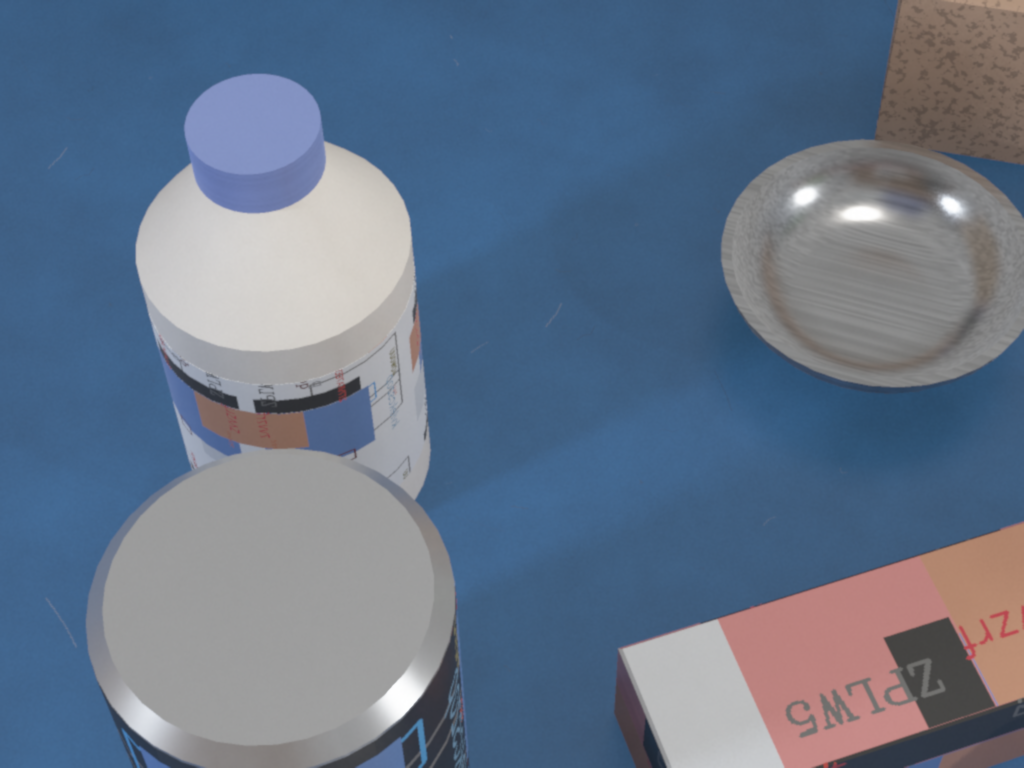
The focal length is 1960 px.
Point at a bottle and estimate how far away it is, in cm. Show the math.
Location: (285, 289)
Endpoints: (147, 303), (415, 279)
Apparent size = sqrt((415 - 147)**2 + (303 - 279)**2) = 269 px
Actual size ~ 6.3 cm
Distance from the camera = focal length * actual size / apparent size = 1960 * 6.3 / 269 = 45.9 cm
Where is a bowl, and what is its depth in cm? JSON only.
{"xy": [877, 265], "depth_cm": 57.1}
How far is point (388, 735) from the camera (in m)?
0.38
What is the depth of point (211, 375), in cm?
46.0
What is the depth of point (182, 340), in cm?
45.5
